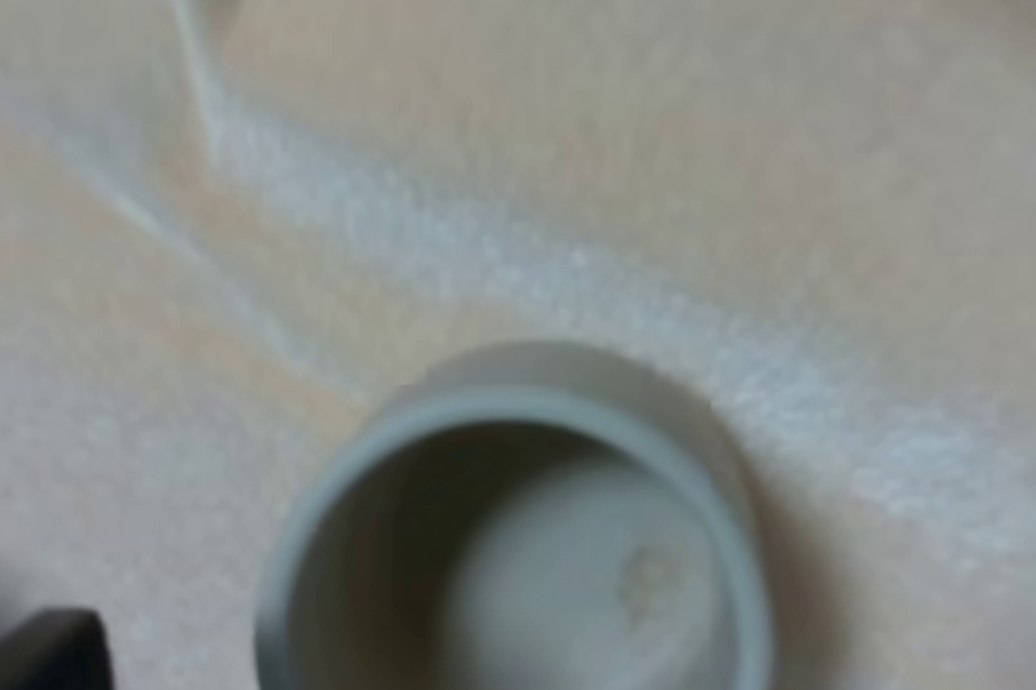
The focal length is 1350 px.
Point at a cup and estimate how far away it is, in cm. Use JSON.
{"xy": [515, 651], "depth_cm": 18.0}
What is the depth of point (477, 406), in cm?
14.9
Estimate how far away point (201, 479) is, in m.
0.179
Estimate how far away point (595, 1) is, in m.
0.165
